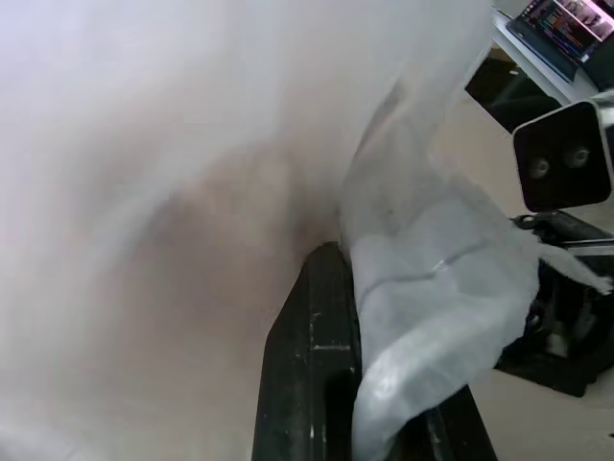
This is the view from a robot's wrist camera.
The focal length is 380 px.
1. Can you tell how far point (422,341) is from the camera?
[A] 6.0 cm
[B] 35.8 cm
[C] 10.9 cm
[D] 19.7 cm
A
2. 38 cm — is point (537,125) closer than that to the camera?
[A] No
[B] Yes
B
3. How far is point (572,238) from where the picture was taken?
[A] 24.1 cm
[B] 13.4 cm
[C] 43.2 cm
B
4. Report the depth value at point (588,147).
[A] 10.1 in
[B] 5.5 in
B
